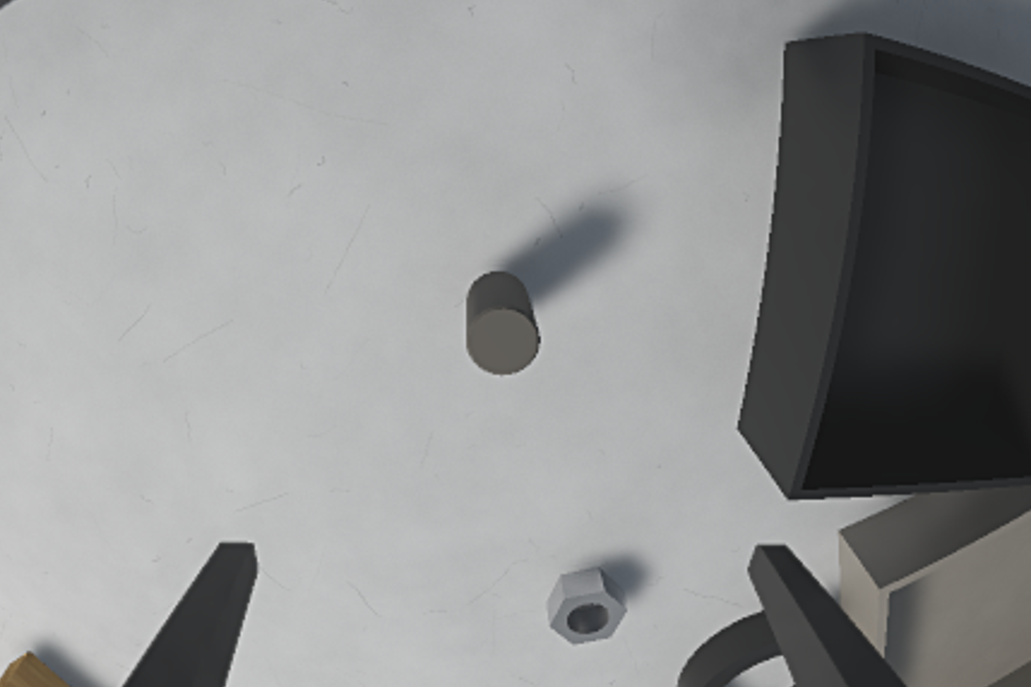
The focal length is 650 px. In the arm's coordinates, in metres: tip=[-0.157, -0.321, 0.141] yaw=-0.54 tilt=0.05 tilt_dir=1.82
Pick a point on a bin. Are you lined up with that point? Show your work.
Bin: at (931, 277)
Where the gripper would land: (497, 372)
Gap right in the image ≈ 0.191 m
Gap up in the image ≈ 0.036 m
Image right, in the arm's axes = (cos(yaw), sin(yaw)) = (cos(-0.54), sin(-0.54)) = (0.858, -0.514)
Image up, in the arm's axes = (-sin(yaw), cos(yaw)) = (0.514, 0.858)
Move = gap right × image right + gap up × image up = 0.191 × (0.858, -0.514) + 0.036 × (0.514, 0.858) = (0.182, -0.067) m
Target = tip + move = (-0.157, -0.321) + (0.182, -0.067) = (0.025, -0.388) m
Distance to move = √(0.182² + (-0.067)²) = 0.194 m
Lined up (within 0.02 m)? 0.194 ≥ 0.02, so no
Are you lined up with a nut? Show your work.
Nut: at (587, 618)
Where the gripper would land: (497, 372)
Gap right in the image ≈ 0.054 m
Gap up in the image ≈ -0.143 m
Image right, in the arm's axes = (cos(yaw), sin(yaw)) = (cos(-0.54), sin(-0.54)) = (0.858, -0.514)
Image up, in the arm's axes = (-sin(yaw), cos(yaw)) = (0.514, 0.858)
Move = gap right × image right + gap up × image up = 0.054 × (0.858, -0.514) + (-0.143) × (0.514, 0.858) = (-0.027, -0.150) m
Target = tip + move = (-0.157, -0.321) + (-0.027, -0.150) = (-0.184, -0.471) m
Distance to move = √((-0.027)² + (-0.150)²) = 0.152 m
Lined up (within 0.02 m)? 0.152 ≥ 0.02, so no
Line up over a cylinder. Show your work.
Cylinder: at (501, 325)
Where the gripper would land: (497, 372)
Gap right in the image ≈ 0.001 m
Gap up in the image ≈ 0.016 m
Image right, in the arm's axes = (cos(yaw), sin(yaw)) = (cos(-0.54), sin(-0.54)) = (0.858, -0.514)
Image up, in the arm's axes = (-sin(yaw), cos(yaw)) = (0.514, 0.858)
Move = gap right × image right + gap up × image up = 0.001 × (0.858, -0.514) + 0.016 × (0.514, 0.858) = (0.009, 0.013) m
Target = tip + move = (-0.157, -0.321) + (0.009, 0.013) = (-0.148, -0.308) m
Distance to move = √(0.009² + 0.013²) = 0.016 m
Lined up before the move (within 0.02 m)? 0.016 < 0.02, so yes
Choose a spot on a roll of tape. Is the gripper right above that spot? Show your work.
Roll of tape: at (714, 671)
Where the gripper would land: (497, 372)
Gap right in the image ≈ 0.125 m
Gap up in the image ≈ -0.170 m
Image right, in the arm's axes = (cos(yaw), sin(yaw)) = (cos(-0.54), sin(-0.54)) = (0.858, -0.514)
Image up, in the arm's axes = (-sin(yaw), cos(yaw)) = (0.514, 0.858)
Move = gap right × image right + gap up × image up = 0.125 × (0.858, -0.514) + (-0.170) × (0.514, 0.858) = (0.020, -0.210) m
Target = tip + move = (-0.157, -0.321) + (0.020, -0.210) = (-0.137, -0.531) m
Distance to move = √(0.020² + (-0.210)²) = 0.211 m
Lined up (within 0.02 m)? 0.211 ≥ 0.02, so no
